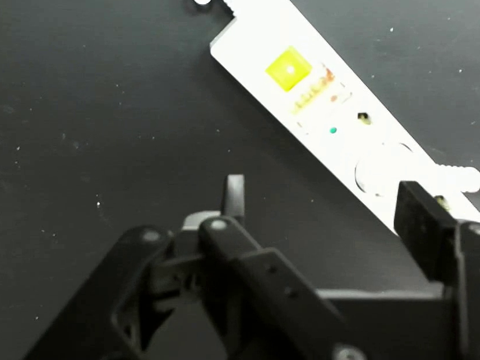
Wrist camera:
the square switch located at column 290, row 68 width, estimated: 0.02 metres
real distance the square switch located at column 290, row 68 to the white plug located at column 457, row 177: 0.12 metres
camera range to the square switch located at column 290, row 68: 0.26 metres
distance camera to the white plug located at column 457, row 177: 0.27 metres
